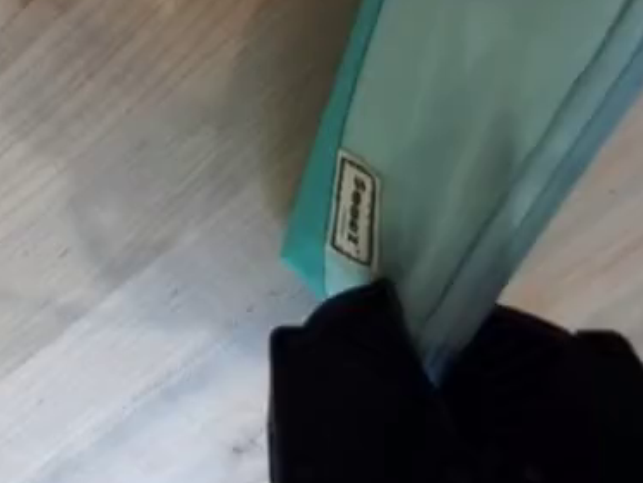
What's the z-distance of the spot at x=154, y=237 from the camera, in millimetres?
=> 235
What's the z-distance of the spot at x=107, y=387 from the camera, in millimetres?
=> 261
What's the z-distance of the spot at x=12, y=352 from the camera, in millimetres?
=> 239
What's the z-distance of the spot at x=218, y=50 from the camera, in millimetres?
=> 212
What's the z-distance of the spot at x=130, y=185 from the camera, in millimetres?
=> 223
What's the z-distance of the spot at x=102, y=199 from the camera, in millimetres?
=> 223
